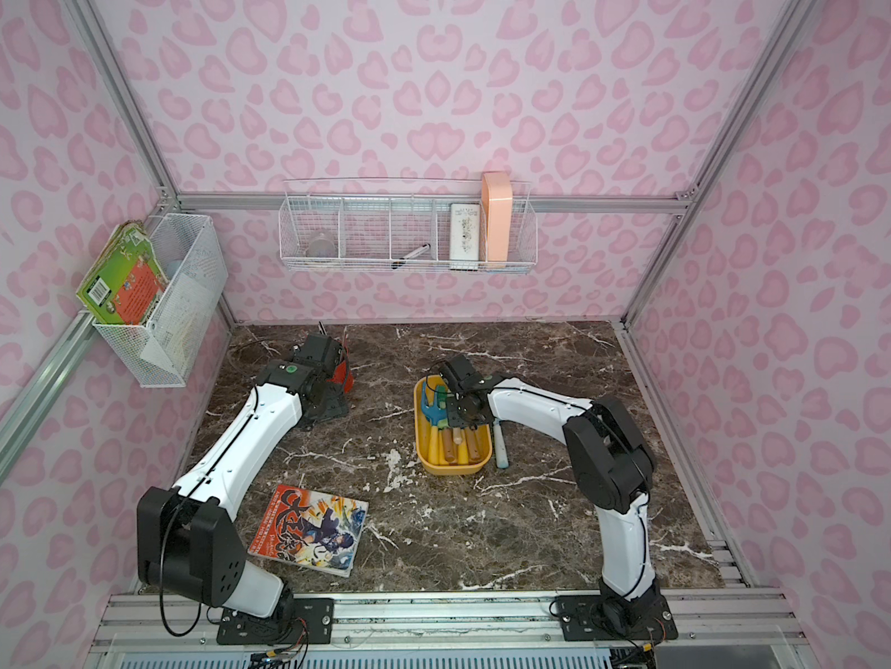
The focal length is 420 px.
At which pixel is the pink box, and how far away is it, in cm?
(497, 189), 83.1 cm
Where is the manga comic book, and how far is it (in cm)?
(309, 528), 84.7 cm
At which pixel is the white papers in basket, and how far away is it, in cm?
(184, 311), 87.6 cm
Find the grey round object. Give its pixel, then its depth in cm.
(321, 247), 99.0 cm
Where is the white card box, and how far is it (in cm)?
(465, 217), 93.5 cm
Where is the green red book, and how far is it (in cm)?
(125, 283), 73.5 cm
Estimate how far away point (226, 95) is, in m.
0.816
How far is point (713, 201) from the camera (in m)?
0.938
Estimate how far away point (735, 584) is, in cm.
81.7
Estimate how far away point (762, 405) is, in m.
0.828
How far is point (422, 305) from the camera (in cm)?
123.9
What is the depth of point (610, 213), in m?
1.020
